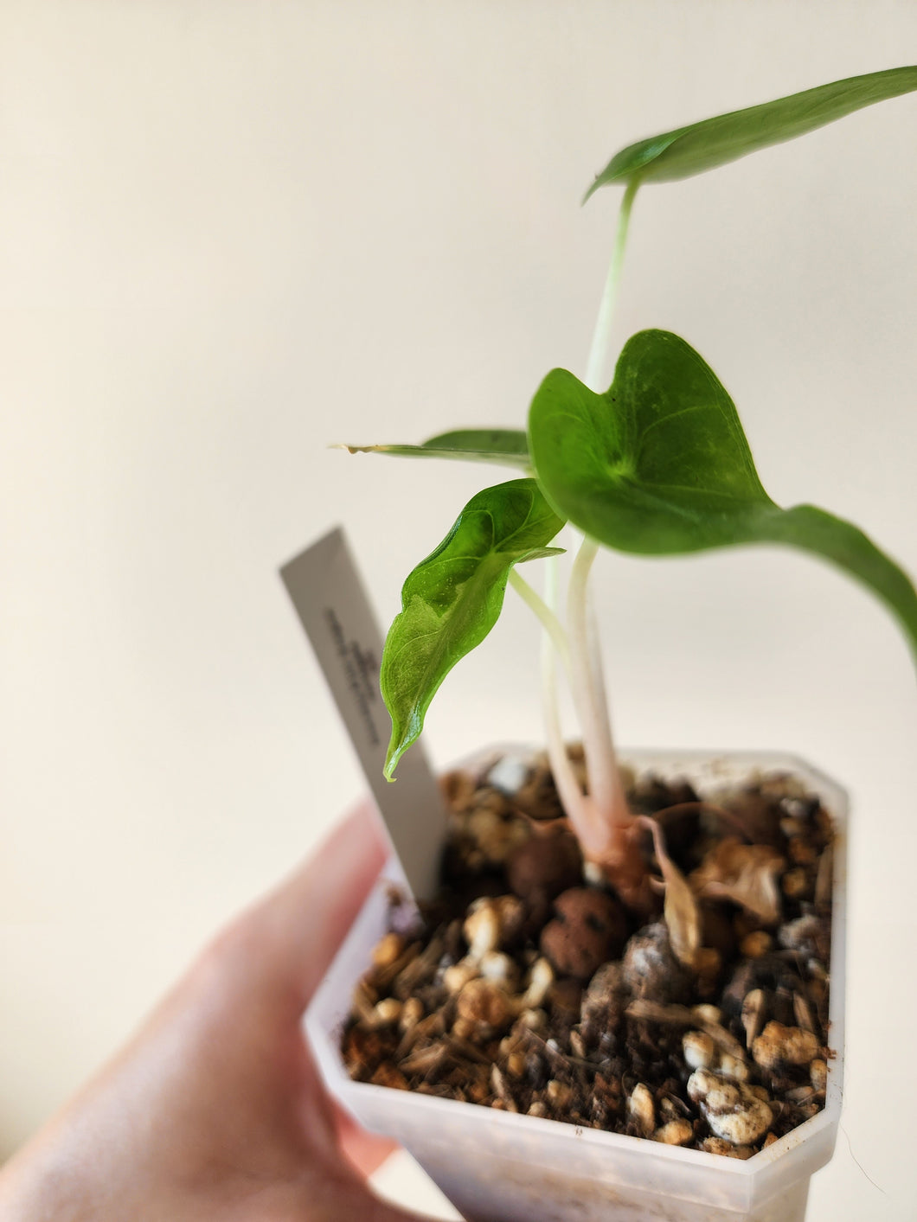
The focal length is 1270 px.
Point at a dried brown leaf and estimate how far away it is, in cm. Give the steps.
Pixel: (676, 902)
Edges: (654, 819), (692, 965)
Size in pixels = √((692 − 654)² + (965 − 819)²) = 151 px
True size ≈ 2.4 cm
Distance from the camera = focal length × true size ÷ size in pixels = 1270 × 2.4 ÷ 151 = 20.2 cm
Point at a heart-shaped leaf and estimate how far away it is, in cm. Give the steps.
Pixel: (458, 599)
Edges: (385, 772), (529, 479)
Size in pixels = √((529 − 385)² + (772 − 479)²) = 326 px
True size ≈ 4.3 cm
Distance from the camera = focal length × true size ÷ size in pixels = 1270 × 4.3 ÷ 326 = 16.8 cm
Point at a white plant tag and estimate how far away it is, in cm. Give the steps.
Pixel: (364, 703)
Edges: (313, 545), (434, 890)
Size in pixels = √((434 − 313)² + (890 − 545)²) = 366 px
True size ≈ 6.4 cm
Distance from the camera = focal length × true size ÷ size in pixels = 1270 × 6.4 ÷ 366 = 22.2 cm
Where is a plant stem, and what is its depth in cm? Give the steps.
Pixel: (592, 699)
Edges: (582, 543), (612, 839)
Size in pixels = √((612 − 582)² + (839 − 543)²) = 298 px
True size ≈ 4.8 cm
Distance from the camera = focal length × true size ÷ size in pixels = 1270 × 4.8 ÷ 298 = 20.5 cm
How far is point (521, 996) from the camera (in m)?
0.21
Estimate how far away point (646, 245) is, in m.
0.23
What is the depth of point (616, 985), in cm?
19.6
